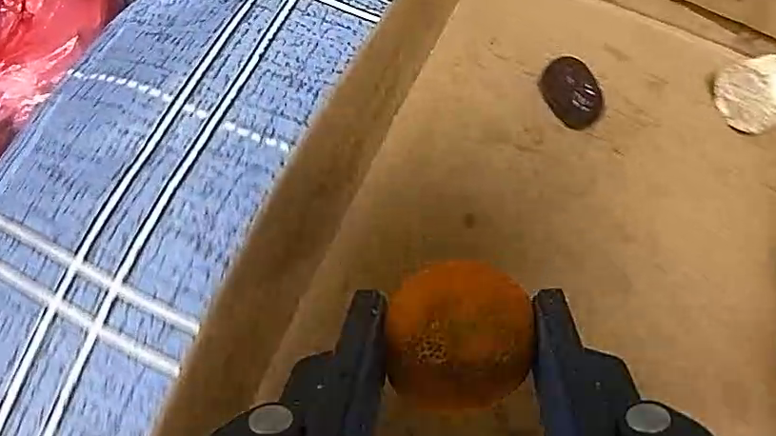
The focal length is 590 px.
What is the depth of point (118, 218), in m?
0.166
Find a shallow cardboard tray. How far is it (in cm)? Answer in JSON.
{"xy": [653, 235], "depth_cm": 19.1}
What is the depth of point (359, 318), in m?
0.104
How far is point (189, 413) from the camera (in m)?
0.119
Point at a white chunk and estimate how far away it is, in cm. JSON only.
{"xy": [756, 93], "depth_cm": 20.7}
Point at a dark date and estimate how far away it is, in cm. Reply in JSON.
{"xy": [570, 91], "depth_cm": 20.4}
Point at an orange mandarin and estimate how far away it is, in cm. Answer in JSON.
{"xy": [457, 354], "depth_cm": 9.9}
